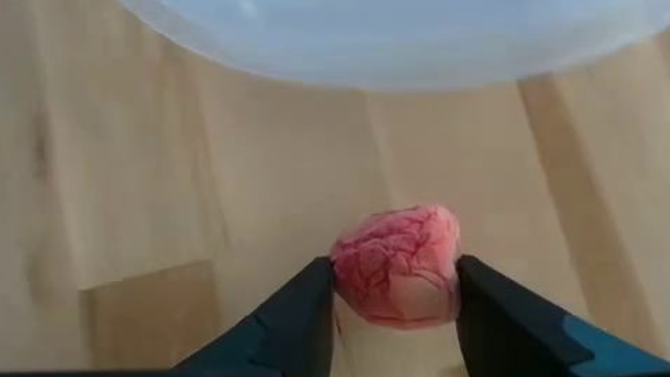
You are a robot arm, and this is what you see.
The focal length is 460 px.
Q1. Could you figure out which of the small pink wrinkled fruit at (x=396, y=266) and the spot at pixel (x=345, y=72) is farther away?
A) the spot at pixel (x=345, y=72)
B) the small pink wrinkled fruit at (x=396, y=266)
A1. A

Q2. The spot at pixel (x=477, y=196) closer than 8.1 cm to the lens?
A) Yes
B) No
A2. B

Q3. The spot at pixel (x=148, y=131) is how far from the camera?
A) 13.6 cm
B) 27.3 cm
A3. A

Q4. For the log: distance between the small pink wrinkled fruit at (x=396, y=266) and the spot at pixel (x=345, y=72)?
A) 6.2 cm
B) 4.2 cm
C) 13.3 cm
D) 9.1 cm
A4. A

